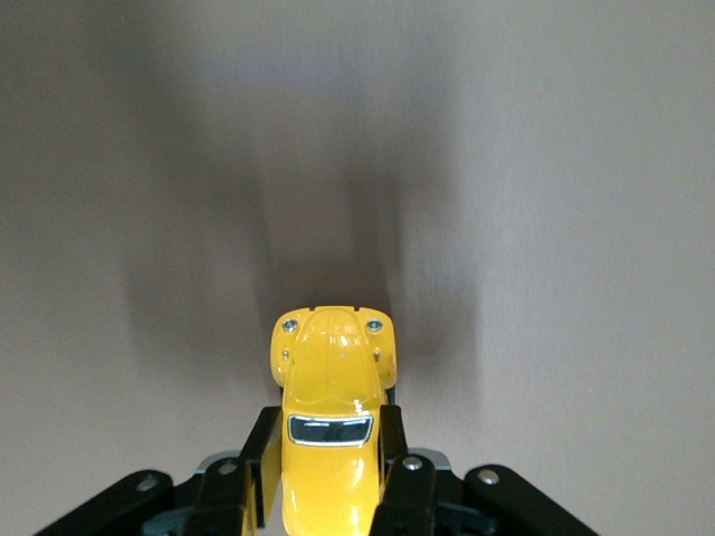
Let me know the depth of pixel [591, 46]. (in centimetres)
It's roughly 14.6 centimetres from the lens.
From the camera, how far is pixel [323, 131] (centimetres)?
Depth: 15.6 centimetres.
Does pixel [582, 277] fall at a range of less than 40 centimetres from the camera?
Yes.
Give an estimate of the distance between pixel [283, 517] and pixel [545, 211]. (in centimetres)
Straight line: 13.9 centimetres.
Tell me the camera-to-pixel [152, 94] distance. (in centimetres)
About 15.8 centimetres from the camera.
